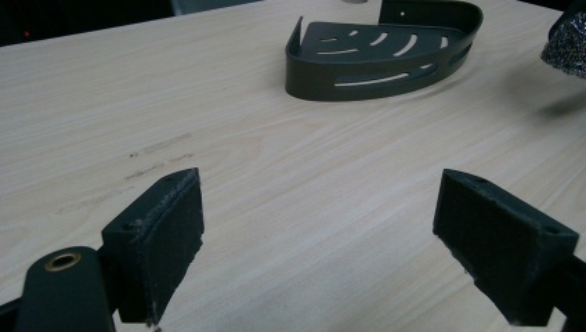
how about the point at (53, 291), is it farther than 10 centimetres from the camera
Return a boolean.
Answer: False
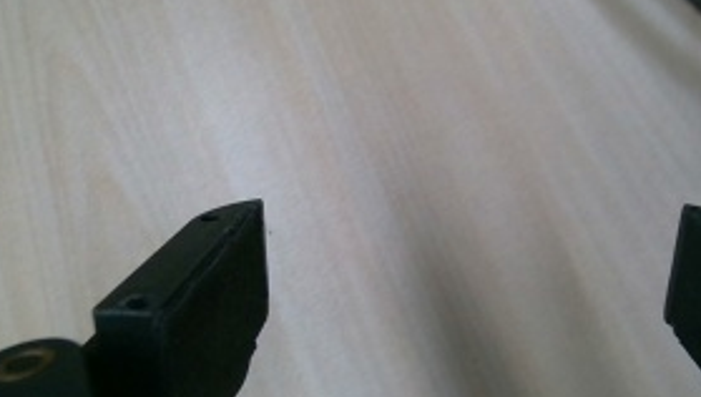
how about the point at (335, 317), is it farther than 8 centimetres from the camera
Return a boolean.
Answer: True
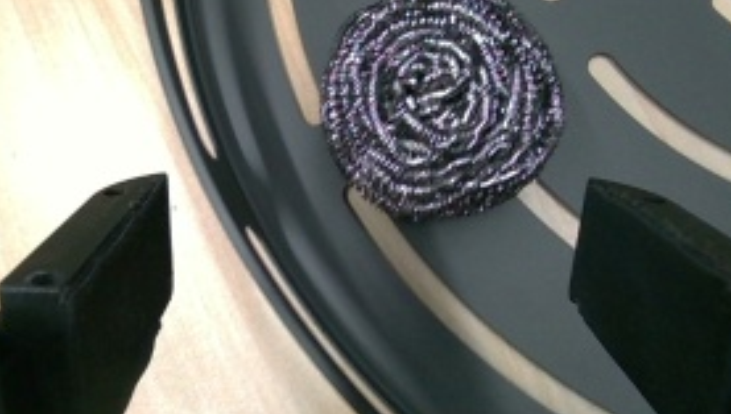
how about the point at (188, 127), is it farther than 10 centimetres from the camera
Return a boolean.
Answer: True
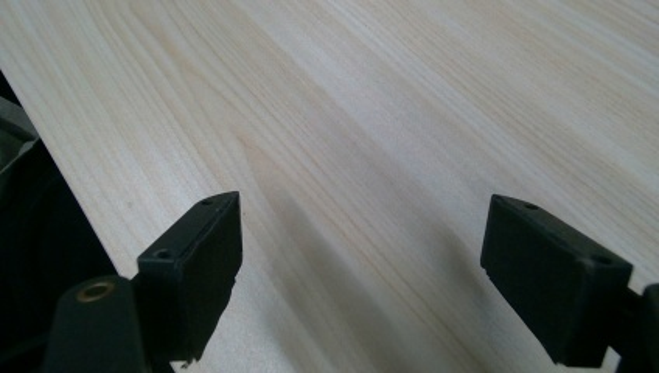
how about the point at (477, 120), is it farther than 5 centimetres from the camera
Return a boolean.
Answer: True
